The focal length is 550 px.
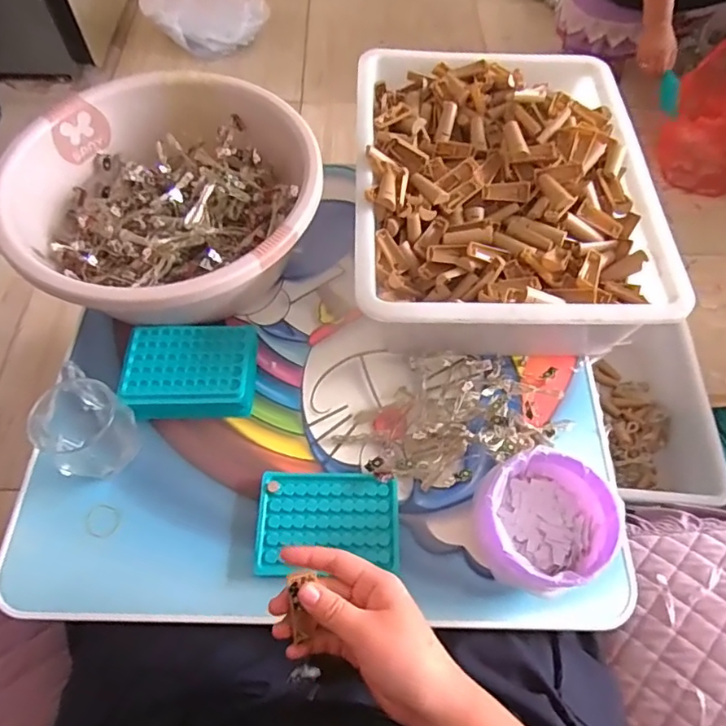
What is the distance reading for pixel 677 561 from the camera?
0.594m

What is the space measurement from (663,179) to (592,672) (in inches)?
55.08

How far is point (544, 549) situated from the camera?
1.570ft

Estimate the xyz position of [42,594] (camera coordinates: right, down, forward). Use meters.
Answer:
(-0.295, 0.213, 0.510)

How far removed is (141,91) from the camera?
635mm

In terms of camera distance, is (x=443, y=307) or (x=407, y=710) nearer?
(x=407, y=710)

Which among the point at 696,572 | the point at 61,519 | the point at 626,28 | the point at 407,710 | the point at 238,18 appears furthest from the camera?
the point at 238,18

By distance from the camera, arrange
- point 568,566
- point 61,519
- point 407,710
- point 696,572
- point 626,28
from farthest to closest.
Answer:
point 626,28
point 696,572
point 61,519
point 568,566
point 407,710

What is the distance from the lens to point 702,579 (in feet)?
1.884

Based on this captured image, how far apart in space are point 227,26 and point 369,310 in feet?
5.447

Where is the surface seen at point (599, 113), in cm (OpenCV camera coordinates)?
(28.7, -30.3, 65.6)

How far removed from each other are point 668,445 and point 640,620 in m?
0.468

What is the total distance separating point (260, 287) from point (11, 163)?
0.285 meters

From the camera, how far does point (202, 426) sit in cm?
57.3

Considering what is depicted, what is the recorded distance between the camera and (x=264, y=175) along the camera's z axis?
0.667 m

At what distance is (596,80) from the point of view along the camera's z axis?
27.16 inches

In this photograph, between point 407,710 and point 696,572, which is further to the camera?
point 696,572

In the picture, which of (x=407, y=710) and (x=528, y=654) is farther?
(x=528, y=654)

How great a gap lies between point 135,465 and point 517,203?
0.479m

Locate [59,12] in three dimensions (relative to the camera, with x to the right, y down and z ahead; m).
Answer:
(-0.847, -0.977, 1.529)

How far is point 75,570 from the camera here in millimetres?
520

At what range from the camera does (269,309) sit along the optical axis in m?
0.663

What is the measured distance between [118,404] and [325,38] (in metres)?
1.698
